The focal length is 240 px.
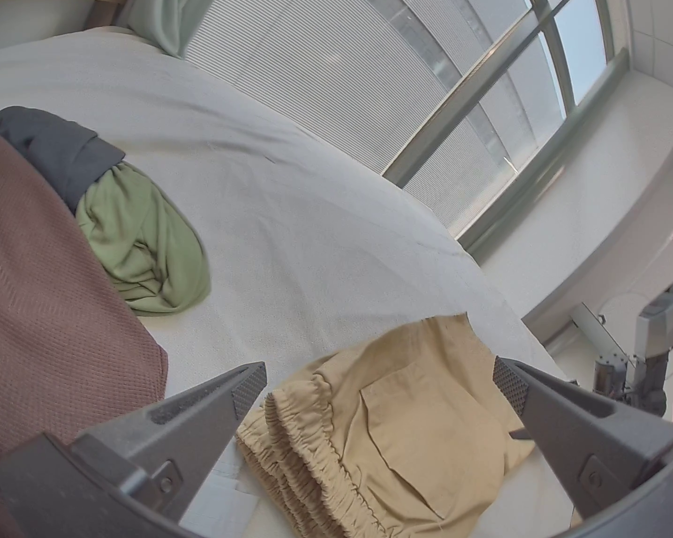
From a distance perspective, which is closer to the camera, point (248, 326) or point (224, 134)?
point (248, 326)

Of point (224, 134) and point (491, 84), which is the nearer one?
point (224, 134)

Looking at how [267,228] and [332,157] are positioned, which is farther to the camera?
[332,157]

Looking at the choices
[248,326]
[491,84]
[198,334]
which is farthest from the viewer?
[491,84]

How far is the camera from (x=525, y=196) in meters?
1.578

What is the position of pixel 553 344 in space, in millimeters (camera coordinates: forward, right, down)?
(1698, 2004, 780)

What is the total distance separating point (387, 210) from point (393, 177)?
2.343ft

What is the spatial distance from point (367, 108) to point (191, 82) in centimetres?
86.8

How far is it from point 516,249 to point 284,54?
2.101m

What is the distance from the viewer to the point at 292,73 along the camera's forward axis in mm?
875

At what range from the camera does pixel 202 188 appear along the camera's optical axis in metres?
0.279

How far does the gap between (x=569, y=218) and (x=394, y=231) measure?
5.920ft

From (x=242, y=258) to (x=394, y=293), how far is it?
24.2 cm

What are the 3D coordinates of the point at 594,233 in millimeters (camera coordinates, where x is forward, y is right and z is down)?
(1184, 1924, -223)

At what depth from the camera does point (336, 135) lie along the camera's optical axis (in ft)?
3.760

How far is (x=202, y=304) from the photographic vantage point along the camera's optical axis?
0.189 m

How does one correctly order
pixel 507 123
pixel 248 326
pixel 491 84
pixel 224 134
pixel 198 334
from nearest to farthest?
pixel 198 334 < pixel 248 326 < pixel 224 134 < pixel 491 84 < pixel 507 123

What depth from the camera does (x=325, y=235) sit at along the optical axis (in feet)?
1.285

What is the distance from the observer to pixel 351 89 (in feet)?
3.256

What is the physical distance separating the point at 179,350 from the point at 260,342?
6.5 centimetres

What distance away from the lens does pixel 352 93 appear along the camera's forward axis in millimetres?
1005

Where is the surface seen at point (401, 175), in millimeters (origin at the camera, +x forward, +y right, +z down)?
(1343, 381, -556)

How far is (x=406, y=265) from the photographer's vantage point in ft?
1.684
